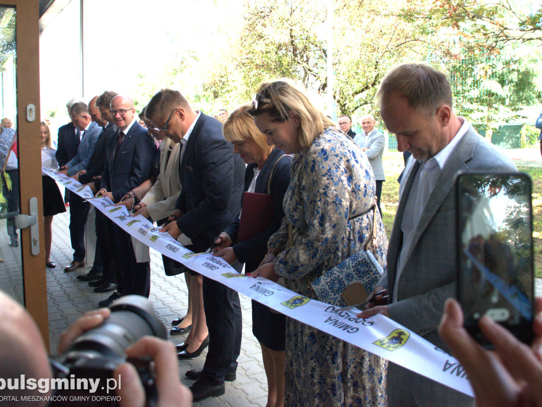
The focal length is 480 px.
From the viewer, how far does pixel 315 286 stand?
2457 millimetres

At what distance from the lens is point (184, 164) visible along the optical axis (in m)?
3.87

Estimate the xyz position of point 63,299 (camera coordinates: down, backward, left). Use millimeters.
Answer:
(1269, -6319, 2749)

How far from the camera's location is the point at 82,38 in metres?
10.4

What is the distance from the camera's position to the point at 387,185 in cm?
1640

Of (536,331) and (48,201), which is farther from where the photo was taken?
(48,201)

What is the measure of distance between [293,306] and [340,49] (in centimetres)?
1738

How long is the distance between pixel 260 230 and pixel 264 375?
1.64m

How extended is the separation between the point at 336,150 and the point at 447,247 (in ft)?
2.75

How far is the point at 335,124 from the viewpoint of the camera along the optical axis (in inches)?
108

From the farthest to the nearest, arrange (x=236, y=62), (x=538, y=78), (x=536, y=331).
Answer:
1. (x=236, y=62)
2. (x=538, y=78)
3. (x=536, y=331)

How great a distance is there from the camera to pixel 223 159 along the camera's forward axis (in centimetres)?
374

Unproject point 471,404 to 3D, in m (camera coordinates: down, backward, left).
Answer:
(0.79, -1.88, -0.79)

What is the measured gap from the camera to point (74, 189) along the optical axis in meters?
6.67

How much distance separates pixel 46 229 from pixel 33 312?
4825mm

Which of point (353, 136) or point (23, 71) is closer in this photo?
point (23, 71)

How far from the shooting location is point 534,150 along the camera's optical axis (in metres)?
19.8

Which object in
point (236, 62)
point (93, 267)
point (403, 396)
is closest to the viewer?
point (403, 396)

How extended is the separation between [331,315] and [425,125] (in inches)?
38.2

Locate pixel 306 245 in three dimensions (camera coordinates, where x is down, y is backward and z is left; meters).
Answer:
(0.21, -2.44, -0.18)

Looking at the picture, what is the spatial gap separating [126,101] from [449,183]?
461 cm

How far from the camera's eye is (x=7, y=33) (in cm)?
292

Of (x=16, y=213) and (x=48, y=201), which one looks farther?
(x=48, y=201)
